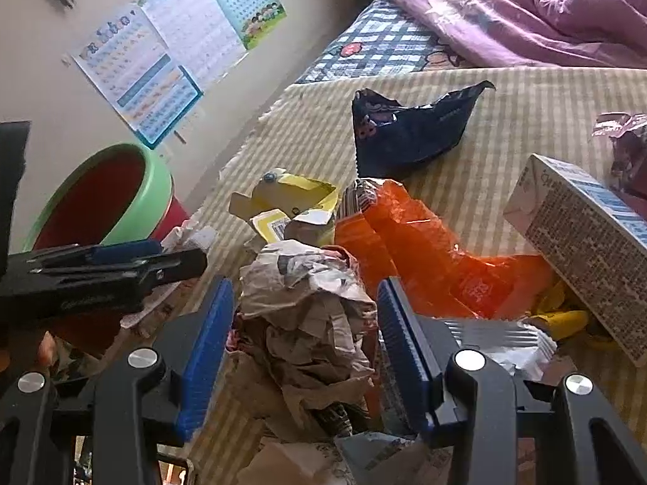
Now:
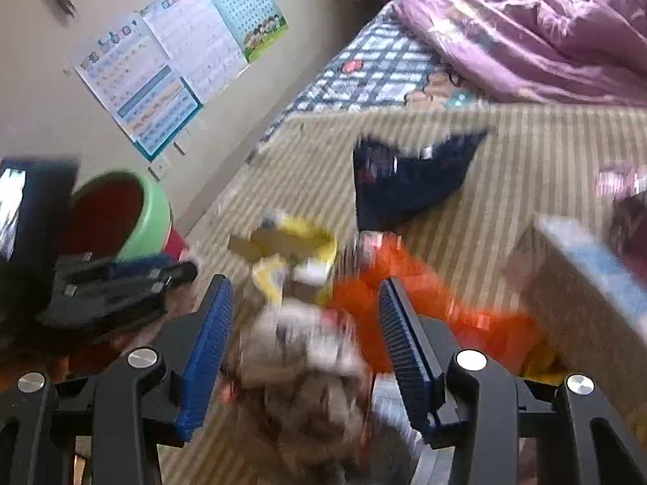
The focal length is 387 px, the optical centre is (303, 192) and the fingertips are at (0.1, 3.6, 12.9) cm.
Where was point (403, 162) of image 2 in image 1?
[401, 113]
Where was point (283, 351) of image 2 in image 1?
[285, 283]
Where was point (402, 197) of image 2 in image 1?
[401, 151]
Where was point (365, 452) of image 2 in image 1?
[374, 400]
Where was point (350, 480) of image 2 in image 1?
[358, 432]
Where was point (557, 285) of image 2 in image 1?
[561, 218]
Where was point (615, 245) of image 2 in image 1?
[617, 188]
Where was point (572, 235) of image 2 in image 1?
[573, 175]
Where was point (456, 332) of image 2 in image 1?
[462, 279]
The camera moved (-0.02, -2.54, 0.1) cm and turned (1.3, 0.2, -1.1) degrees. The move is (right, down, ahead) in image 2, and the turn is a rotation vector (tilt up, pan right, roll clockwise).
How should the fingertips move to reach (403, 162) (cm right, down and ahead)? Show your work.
Match in image 1: (401, 113)
Lens distortion: small
Without the rotation = (401, 113) rotated by (-1.3, -0.2, 1.1) degrees = (401, 124)
Parallax in y = 124 - 162 = -38 px
Pixels from centre = 124 - 192 = -68 px
Depth = (focal length * move down - pixels from centre * move ahead) / parallax = (387 * (-2.54) - (-68) * 0.1) / (-38) = (-982.98 - (-6.8)) / (-38) = -976.18 / (-38) = 25.7 cm
Right of the camera ≈ 6.8 cm
Down from the camera ≈ -2.1 cm
From the fingertips = (right, down, depth) - fingertips = (6.8, -2.1, 25.7) - (0.1, 3.6, 12.9) = (6.7, -5.7, 12.8) cm
Is that point where the fingertips would close? no
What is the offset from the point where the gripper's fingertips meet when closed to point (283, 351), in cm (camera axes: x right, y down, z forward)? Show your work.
Match in image 1: (285, 283)
Lens distortion: too large to triangulate
Estimated depth ≈ 14.7 cm
Right of the camera ≈ -0.8 cm
Down from the camera ≈ 6.5 cm
From the fingertips = (right, down, depth) - fingertips = (-0.8, 6.5, 14.7) - (0.1, 3.6, 12.9) = (-0.9, 2.9, 1.8) cm
Is that point where the fingertips would close? no
